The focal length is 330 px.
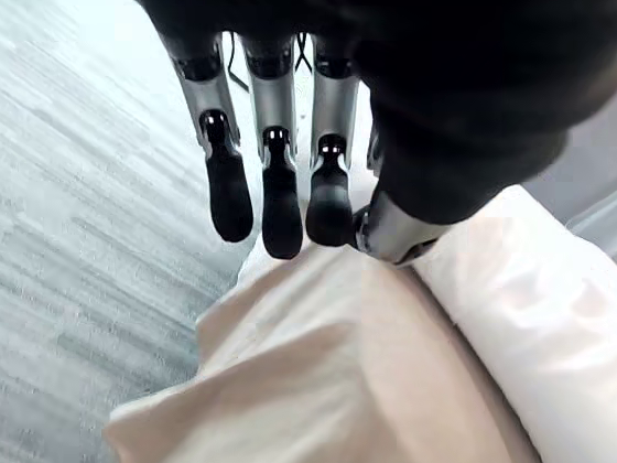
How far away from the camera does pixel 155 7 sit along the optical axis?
0.257ft

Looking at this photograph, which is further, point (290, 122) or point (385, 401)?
point (385, 401)

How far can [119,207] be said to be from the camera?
0.882 meters

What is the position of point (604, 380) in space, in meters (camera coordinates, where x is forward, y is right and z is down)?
(0.197, 0.175, 0.088)

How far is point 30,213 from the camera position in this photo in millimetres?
721

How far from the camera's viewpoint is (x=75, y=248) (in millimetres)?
732

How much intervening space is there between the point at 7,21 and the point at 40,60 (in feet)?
0.645

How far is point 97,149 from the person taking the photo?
38.34 inches

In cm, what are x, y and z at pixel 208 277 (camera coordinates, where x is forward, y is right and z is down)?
(91.5, -27.9, 12.7)

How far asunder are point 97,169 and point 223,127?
97.8 centimetres

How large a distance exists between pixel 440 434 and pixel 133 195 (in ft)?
3.192

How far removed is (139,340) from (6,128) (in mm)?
648

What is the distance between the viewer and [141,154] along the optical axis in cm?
108.2

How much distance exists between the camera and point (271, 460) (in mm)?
223

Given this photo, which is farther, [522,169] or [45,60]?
[45,60]

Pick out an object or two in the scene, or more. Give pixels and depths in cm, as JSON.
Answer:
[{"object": "white sheet", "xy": [533, 322], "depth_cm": 22.3}, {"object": "tan bed skirt", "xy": [313, 411], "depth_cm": 22.8}]

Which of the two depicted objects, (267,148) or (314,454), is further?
(314,454)

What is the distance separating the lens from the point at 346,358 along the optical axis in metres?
0.238
